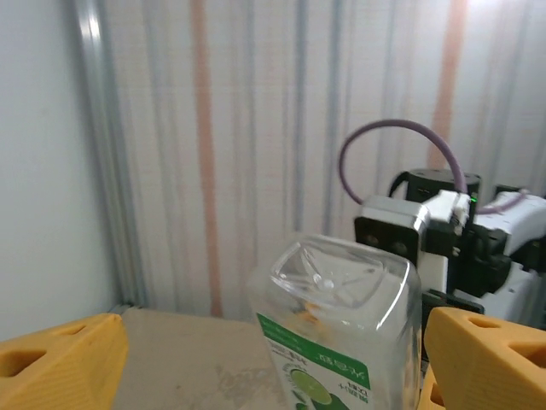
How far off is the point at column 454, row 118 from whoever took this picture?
~27.1in
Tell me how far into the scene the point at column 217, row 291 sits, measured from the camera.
~36.5in
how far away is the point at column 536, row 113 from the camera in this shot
~25.9in
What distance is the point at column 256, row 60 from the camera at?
~28.5in
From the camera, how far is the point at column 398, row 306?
~4.5in
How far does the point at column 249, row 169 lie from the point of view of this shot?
~31.6in
